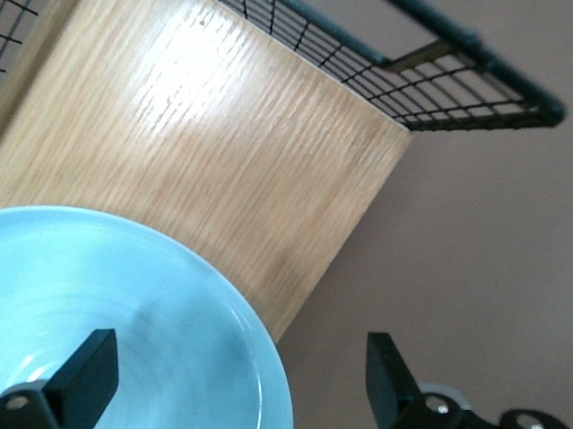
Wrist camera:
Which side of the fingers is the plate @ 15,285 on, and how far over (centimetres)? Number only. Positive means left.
9.4

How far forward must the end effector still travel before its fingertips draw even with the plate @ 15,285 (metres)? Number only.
0.014

